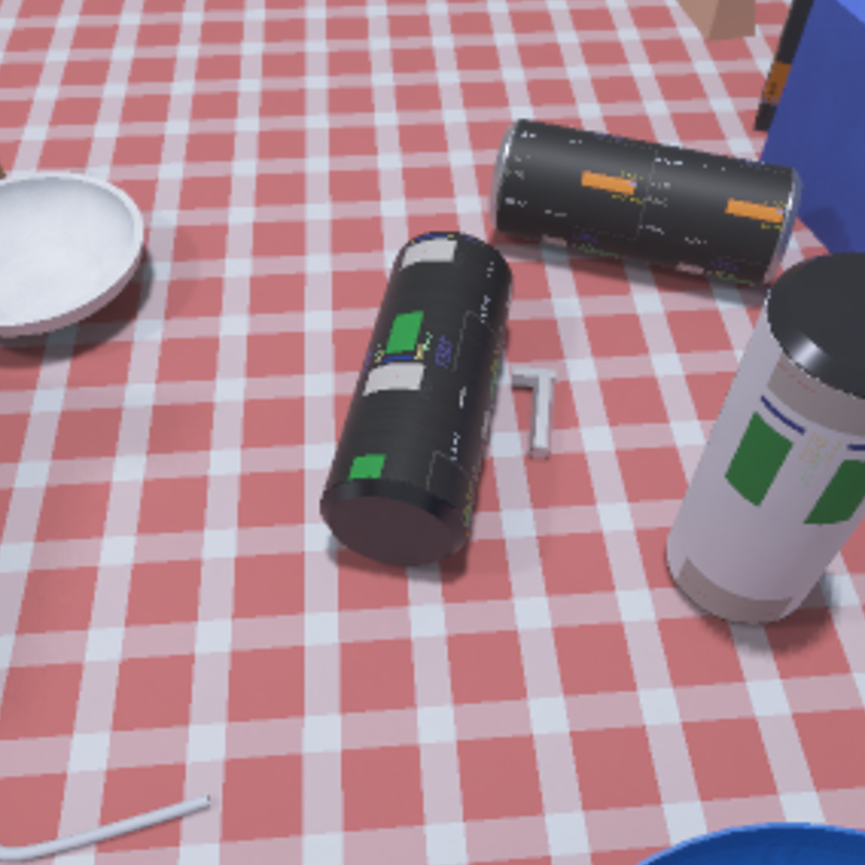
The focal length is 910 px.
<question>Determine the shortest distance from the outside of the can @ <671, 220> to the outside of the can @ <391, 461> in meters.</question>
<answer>0.043</answer>
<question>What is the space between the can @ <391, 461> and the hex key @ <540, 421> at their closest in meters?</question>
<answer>0.010</answer>
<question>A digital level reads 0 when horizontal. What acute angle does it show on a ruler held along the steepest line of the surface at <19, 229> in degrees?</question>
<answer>34</answer>
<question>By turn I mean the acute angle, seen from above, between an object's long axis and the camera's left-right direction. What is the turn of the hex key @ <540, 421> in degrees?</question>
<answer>83</answer>
